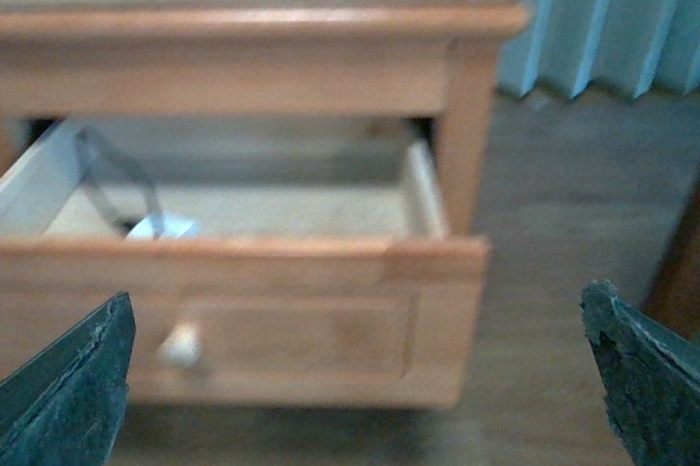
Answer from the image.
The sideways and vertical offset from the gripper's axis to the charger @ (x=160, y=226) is 135 mm to the left and 206 mm down.
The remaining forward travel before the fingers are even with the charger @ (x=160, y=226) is 323 mm.
